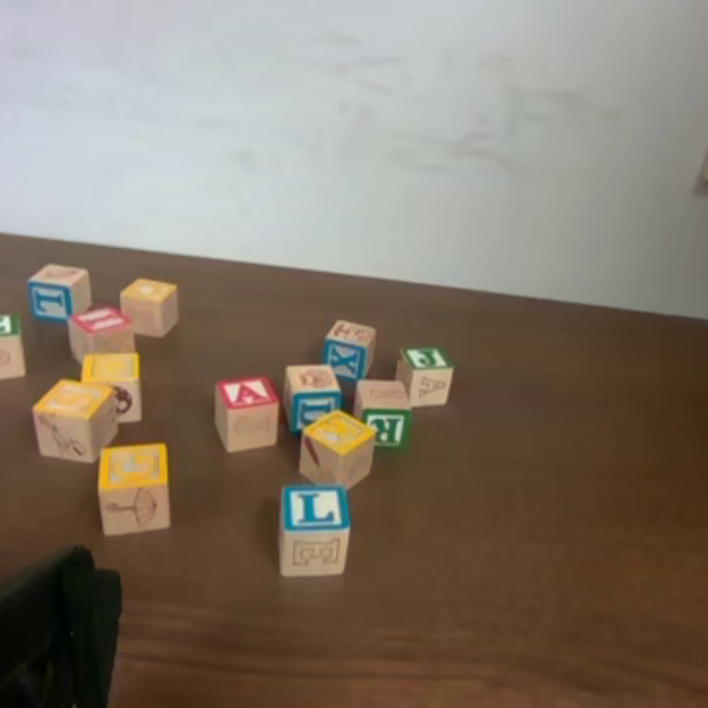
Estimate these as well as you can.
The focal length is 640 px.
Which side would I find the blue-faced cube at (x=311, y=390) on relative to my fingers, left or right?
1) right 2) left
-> 2)
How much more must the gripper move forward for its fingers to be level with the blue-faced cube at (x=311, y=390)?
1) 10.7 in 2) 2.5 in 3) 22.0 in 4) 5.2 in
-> 1)
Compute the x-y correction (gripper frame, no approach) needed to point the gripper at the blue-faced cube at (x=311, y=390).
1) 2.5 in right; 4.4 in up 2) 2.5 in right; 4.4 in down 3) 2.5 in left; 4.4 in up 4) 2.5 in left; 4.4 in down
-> 4)
